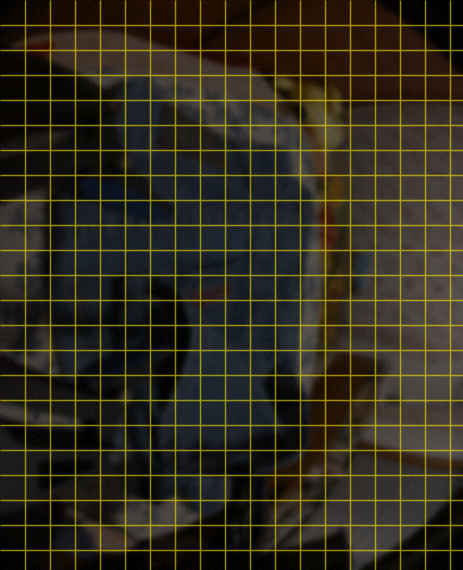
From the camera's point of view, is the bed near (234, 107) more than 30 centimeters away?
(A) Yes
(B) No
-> B
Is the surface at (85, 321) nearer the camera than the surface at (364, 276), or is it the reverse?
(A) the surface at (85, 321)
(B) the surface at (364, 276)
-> A
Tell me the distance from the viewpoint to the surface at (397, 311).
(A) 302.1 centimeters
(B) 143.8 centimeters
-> B
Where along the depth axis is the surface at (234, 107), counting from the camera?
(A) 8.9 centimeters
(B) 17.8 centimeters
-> B
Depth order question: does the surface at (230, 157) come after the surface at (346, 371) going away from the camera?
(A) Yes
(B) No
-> B
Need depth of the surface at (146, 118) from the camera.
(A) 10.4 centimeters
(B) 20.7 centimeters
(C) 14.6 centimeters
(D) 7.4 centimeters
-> A
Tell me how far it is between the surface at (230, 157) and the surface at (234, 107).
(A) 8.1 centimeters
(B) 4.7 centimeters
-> A
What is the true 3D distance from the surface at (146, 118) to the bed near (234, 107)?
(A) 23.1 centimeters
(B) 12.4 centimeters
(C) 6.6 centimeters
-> B
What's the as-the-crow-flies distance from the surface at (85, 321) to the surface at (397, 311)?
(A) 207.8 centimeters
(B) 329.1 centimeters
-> A
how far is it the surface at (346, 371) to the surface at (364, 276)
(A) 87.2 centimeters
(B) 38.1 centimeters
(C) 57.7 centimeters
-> A
